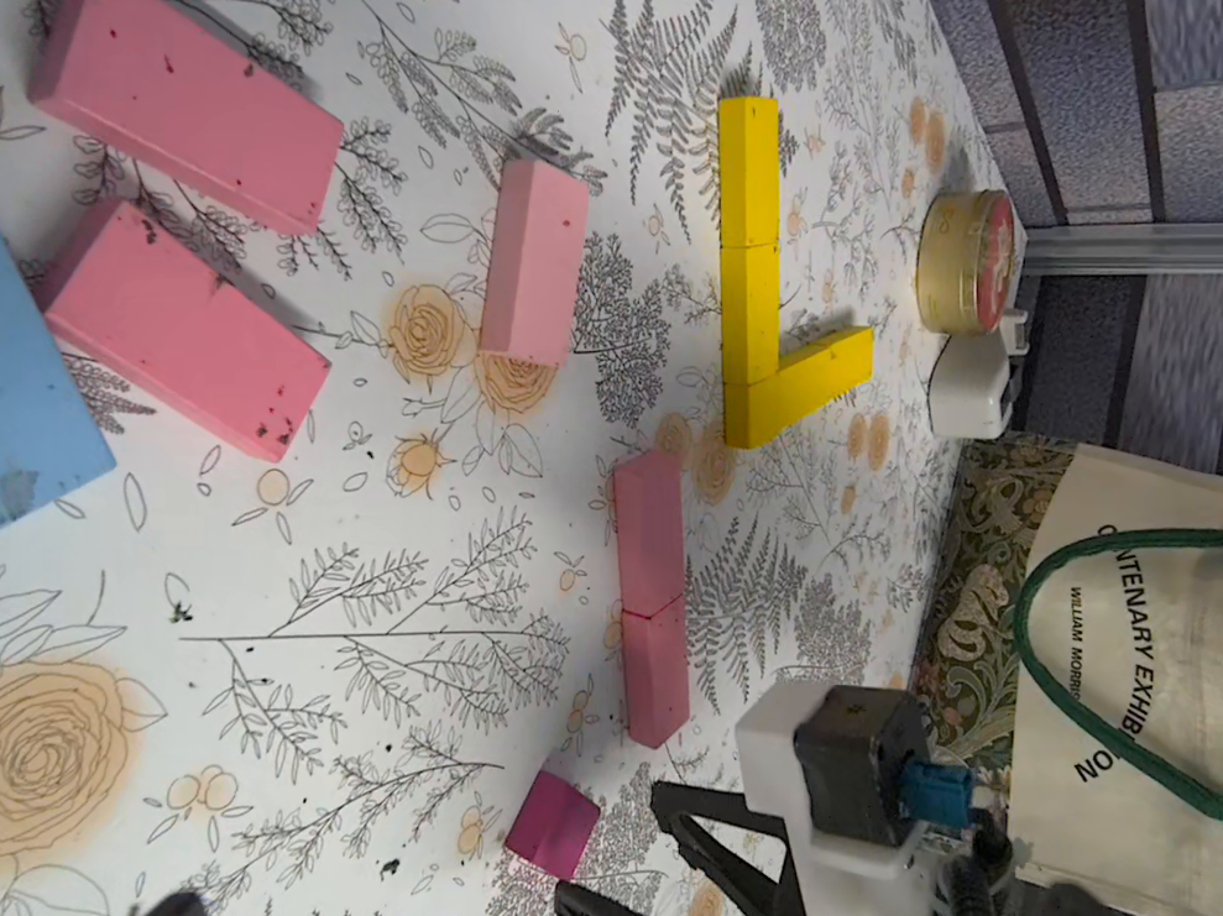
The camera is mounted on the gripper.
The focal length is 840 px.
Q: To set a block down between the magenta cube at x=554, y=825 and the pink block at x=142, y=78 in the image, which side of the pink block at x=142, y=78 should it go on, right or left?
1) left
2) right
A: 2)
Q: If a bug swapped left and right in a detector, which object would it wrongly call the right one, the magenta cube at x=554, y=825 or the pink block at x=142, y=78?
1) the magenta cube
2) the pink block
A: 2)
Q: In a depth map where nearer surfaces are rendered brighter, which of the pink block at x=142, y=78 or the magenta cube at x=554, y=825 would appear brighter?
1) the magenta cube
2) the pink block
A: 2)
